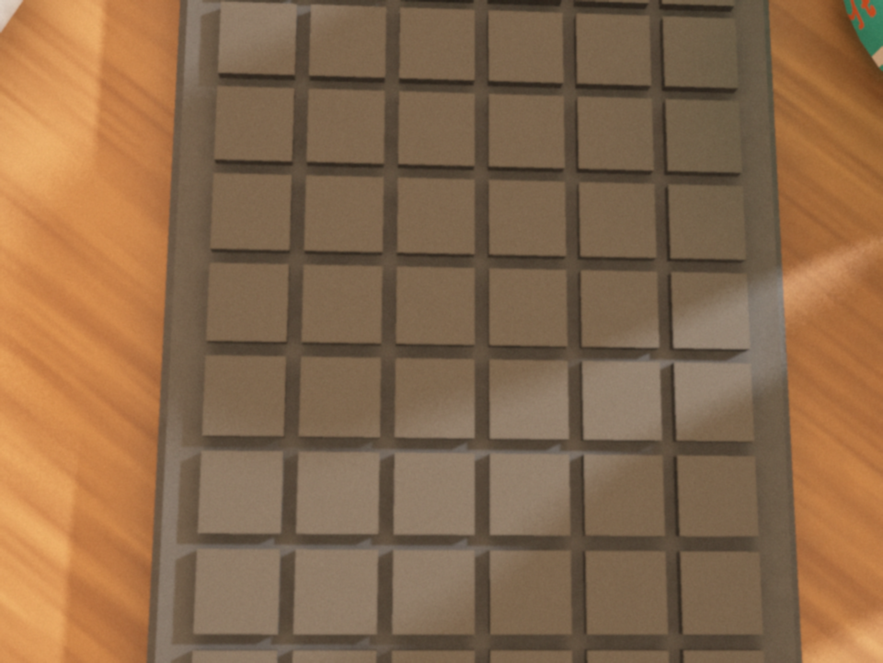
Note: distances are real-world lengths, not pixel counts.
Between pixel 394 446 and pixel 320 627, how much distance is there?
0.125ft

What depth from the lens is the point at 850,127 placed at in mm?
267

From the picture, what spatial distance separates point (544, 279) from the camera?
0.24 meters

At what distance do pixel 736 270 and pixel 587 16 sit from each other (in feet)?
0.21

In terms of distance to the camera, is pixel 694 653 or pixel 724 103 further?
pixel 724 103

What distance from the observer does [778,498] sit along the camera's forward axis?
23.6 centimetres

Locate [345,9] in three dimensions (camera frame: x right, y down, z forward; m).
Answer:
(-0.021, -0.069, 0.246)

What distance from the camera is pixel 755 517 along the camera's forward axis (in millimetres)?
232

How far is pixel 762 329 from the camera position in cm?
24.2

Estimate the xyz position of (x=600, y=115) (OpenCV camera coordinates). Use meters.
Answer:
(0.034, -0.046, 0.246)

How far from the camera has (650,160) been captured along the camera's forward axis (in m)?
0.24

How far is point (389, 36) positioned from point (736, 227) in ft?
0.28

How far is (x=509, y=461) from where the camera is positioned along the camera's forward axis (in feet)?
0.76

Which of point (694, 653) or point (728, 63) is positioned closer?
point (694, 653)

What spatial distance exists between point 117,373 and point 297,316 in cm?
4.2

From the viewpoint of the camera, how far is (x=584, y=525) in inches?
9.05

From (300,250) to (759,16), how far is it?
11.4 centimetres

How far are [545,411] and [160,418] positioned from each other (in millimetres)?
78

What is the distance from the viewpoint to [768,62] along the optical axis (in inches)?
10.02

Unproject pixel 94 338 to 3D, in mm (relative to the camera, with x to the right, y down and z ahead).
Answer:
(-74, 1, 247)
